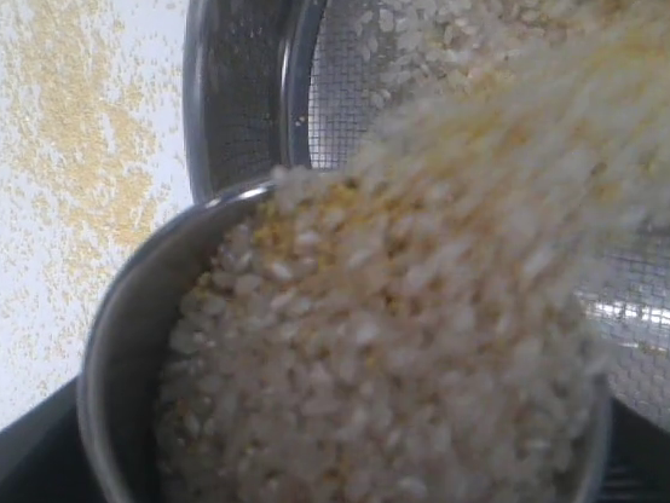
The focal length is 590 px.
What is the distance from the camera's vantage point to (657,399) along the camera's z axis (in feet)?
0.526

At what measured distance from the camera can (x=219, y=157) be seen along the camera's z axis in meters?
0.181

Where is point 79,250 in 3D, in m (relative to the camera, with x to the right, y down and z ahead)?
(-0.142, 0.000, 0.329)

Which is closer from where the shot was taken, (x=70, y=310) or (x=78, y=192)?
(x=78, y=192)

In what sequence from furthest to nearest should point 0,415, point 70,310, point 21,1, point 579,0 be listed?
1. point 0,415
2. point 70,310
3. point 21,1
4. point 579,0

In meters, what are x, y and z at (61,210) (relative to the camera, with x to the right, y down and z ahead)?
(-0.153, -0.023, 0.329)

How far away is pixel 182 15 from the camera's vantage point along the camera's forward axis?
23.9 cm

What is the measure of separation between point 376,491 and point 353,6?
0.504 feet

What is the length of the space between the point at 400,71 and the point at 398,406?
0.127 m

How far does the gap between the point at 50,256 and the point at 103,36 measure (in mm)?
142

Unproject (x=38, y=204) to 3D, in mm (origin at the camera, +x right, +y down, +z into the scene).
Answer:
(-172, -27, 342)

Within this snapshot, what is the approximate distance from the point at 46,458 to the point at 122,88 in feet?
0.770

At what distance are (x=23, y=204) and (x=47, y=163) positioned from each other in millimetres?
43

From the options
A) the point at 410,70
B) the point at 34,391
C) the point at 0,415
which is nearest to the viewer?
the point at 410,70

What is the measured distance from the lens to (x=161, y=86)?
257 millimetres

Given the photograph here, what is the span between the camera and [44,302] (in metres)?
0.368

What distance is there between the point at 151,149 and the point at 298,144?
0.099m

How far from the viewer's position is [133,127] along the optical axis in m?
0.274

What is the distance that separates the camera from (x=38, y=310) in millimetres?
375

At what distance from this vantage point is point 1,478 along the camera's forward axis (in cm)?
6.3

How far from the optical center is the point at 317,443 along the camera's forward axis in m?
0.076

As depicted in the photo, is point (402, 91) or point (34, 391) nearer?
point (402, 91)

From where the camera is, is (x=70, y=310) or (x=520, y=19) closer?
(x=520, y=19)
